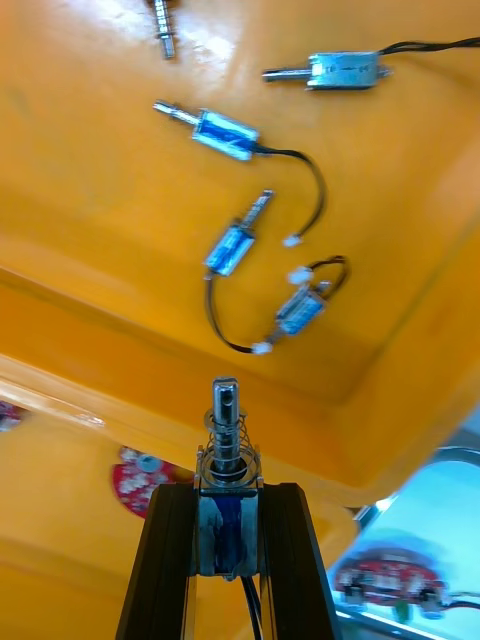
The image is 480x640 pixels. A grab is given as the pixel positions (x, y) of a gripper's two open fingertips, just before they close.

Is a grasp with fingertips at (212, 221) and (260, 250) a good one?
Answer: Yes

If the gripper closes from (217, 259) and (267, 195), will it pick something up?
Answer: No

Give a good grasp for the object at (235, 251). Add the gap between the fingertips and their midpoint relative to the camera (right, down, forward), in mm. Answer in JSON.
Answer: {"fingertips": [[214, 211], [268, 247]], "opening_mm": 37, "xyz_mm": [7, -45, 222]}

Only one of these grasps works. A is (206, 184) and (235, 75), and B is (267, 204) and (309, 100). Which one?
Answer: A

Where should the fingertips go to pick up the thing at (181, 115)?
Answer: [[209, 168], [236, 95]]

